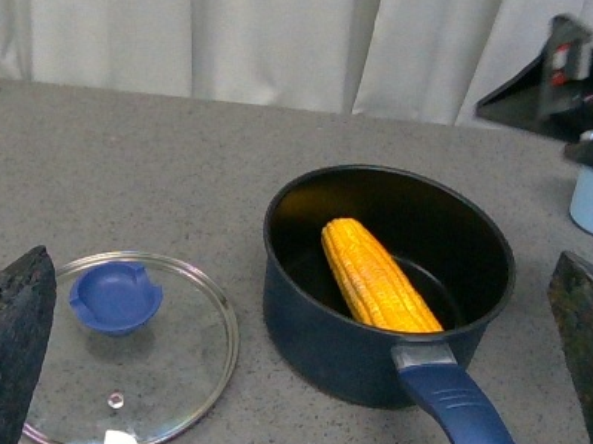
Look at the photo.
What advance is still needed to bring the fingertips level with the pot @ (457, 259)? 27 centimetres
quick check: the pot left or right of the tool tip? Right
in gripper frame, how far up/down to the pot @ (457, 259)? Down by 22 centimetres
